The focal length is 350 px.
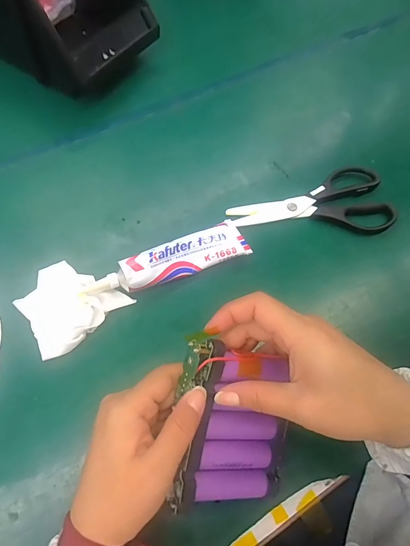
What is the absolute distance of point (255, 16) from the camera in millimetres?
556

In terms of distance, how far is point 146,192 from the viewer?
1.315ft

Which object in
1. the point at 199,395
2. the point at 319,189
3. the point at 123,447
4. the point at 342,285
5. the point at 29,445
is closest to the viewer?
the point at 123,447

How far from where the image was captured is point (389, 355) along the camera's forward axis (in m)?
0.344

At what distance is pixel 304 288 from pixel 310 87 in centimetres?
32.2

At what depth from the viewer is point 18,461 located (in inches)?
10.68

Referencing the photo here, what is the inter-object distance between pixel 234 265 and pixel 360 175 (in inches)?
8.06

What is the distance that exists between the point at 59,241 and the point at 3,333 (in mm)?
111

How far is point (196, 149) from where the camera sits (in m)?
0.436

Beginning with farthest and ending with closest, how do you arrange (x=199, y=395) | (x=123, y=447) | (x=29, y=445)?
(x=29, y=445), (x=199, y=395), (x=123, y=447)

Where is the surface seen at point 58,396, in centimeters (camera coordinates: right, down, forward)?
(-12.9, 10.9, 29.5)

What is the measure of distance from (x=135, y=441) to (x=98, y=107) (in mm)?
412

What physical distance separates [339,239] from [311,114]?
20.6 centimetres

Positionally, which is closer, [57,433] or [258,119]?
[57,433]

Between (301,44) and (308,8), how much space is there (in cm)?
6.8

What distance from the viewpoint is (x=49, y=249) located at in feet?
1.198

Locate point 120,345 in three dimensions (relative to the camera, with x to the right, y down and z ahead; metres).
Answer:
(-0.079, 0.068, 0.318)

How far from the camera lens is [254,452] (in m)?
0.256

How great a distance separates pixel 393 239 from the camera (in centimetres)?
39.9

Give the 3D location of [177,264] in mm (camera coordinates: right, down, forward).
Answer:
(-28, -8, 348)

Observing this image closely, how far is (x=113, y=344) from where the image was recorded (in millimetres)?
317

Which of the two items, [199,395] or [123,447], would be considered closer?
[123,447]

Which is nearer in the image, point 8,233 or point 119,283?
point 119,283
